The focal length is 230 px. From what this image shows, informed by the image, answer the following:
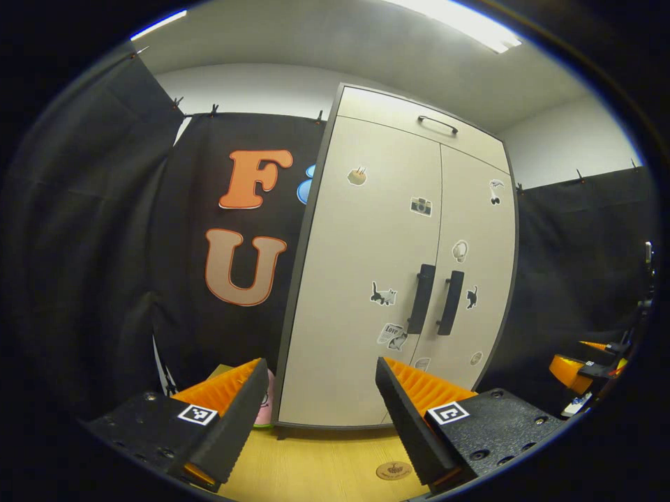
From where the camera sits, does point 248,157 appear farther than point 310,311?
Yes

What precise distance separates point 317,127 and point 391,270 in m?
0.90

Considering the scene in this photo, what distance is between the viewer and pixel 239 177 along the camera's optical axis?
822 millimetres

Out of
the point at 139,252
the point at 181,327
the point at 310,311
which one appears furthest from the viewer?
the point at 181,327

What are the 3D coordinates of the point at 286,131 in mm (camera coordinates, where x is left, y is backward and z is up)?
(221, -898, 645)

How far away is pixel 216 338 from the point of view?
2.573 ft

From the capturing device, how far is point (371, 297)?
43.3cm

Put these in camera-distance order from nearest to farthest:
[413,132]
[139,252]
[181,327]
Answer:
[413,132]
[139,252]
[181,327]

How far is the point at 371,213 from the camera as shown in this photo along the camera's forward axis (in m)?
0.44

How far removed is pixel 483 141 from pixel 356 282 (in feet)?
2.06

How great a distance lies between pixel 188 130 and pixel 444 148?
3.666ft

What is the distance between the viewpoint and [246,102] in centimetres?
87.9

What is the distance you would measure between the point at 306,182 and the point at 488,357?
953 mm

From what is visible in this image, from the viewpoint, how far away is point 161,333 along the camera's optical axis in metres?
0.68

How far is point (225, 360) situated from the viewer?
78.5 cm

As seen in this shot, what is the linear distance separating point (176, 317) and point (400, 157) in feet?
3.36

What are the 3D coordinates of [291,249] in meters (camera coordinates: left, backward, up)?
(0.167, -0.841, 0.005)

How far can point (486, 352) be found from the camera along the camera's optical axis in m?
0.44

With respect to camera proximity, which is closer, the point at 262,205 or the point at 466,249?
the point at 466,249

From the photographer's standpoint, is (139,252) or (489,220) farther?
(139,252)

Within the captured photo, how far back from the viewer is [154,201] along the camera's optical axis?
67.2 centimetres

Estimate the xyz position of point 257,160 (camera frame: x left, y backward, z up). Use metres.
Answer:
(0.326, -0.846, 0.443)

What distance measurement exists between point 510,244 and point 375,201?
397 millimetres
